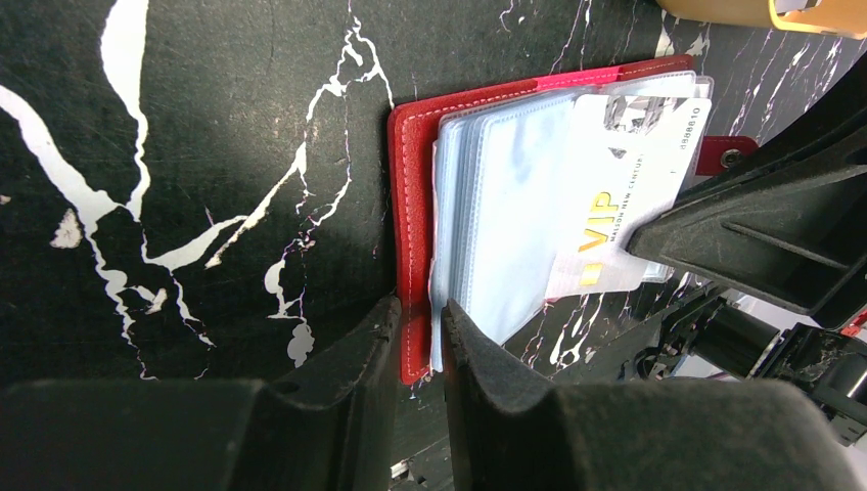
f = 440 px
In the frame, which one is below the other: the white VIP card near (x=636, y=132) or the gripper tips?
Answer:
the gripper tips
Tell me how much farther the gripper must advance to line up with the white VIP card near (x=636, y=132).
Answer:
4.7 cm
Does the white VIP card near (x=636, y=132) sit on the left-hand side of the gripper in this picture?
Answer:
no
